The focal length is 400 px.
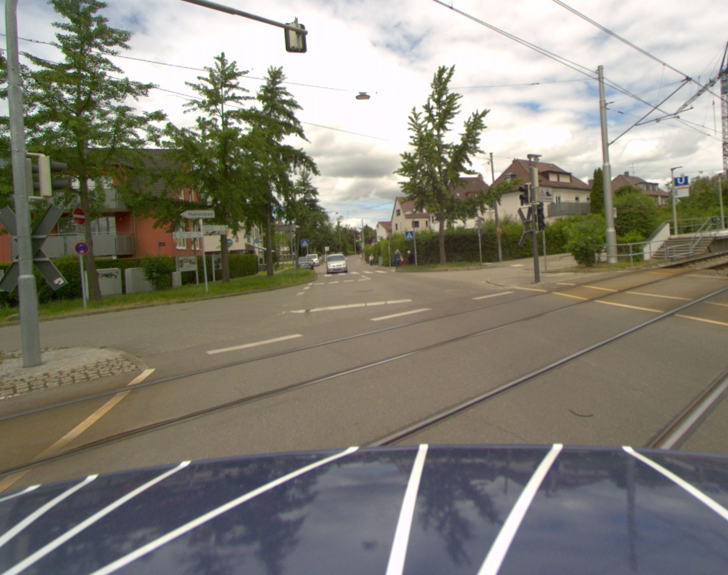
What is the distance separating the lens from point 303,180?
3311 cm

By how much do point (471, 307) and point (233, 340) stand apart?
5.22 m

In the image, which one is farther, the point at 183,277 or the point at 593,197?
the point at 593,197

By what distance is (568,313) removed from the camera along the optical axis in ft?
25.7

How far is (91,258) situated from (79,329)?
5350mm

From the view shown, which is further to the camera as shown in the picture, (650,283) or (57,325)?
(57,325)

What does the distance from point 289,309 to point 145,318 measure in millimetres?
4672

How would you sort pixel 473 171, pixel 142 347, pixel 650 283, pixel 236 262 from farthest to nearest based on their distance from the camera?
pixel 236 262, pixel 473 171, pixel 650 283, pixel 142 347

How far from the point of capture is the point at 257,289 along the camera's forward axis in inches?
745

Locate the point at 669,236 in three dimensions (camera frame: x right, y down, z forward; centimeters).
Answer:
(1773, -281, 2037)

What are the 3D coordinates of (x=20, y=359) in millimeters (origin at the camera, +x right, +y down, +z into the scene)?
(-5745, 1169, 7964)

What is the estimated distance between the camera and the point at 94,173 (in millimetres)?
16821

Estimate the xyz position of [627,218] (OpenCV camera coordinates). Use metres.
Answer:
(14.44, -3.67, 19.47)

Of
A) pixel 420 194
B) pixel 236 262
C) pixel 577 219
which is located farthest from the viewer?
pixel 577 219

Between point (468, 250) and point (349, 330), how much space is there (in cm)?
2253

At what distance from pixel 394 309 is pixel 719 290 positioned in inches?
319

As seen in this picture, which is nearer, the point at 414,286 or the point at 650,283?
the point at 650,283

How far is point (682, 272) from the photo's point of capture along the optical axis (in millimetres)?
13497

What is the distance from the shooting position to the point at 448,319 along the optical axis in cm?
818

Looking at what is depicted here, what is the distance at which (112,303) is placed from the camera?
16045 mm

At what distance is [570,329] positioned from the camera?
6.51m

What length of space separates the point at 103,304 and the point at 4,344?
515 centimetres

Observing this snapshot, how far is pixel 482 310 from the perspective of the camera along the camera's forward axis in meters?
8.79
